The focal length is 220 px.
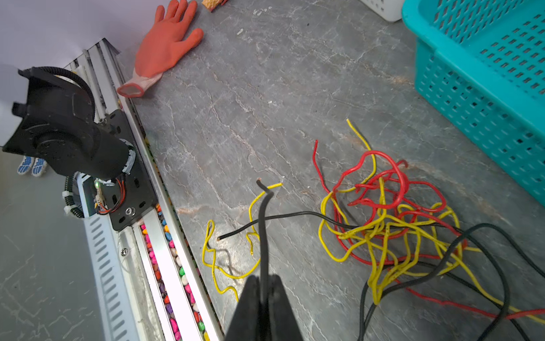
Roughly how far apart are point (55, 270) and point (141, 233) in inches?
5.55

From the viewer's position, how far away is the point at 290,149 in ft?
0.987

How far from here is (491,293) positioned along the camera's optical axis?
0.713ft

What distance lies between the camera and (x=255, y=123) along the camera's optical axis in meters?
0.325

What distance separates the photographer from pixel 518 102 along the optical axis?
6.33 inches

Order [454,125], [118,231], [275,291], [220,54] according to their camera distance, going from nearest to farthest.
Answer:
1. [275,291]
2. [454,125]
3. [118,231]
4. [220,54]

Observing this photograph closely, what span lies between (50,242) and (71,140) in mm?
211

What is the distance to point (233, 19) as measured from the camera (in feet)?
1.332

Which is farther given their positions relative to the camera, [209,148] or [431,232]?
[209,148]

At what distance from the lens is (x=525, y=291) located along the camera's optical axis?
0.213 metres

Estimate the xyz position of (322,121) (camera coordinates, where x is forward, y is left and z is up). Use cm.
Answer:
(30.4, -6.7, 6.3)

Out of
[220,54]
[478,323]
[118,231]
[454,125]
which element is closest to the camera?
[478,323]

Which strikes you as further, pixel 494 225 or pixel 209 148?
pixel 209 148

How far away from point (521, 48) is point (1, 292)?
30.18 inches

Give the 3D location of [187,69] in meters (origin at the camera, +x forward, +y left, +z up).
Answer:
(0.391, 0.155, 0.172)

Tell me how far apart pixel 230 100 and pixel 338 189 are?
0.679 ft

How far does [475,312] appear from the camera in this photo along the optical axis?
0.216 m

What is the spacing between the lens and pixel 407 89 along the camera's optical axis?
29.2 centimetres

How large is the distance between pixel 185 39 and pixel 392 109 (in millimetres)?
385

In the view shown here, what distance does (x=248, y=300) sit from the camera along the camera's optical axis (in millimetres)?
78

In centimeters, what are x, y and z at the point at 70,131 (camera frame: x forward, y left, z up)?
(23.0, 21.9, 4.0)

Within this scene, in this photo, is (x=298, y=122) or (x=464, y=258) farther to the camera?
(x=298, y=122)

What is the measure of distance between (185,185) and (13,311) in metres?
0.293
